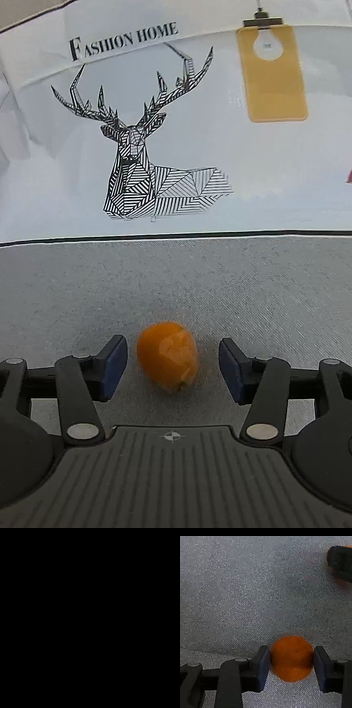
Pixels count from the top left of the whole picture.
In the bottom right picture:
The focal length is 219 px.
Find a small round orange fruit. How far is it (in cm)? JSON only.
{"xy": [290, 658], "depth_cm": 14.1}
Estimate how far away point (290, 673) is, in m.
0.14
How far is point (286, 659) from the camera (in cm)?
14.1
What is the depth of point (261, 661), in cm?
11.3
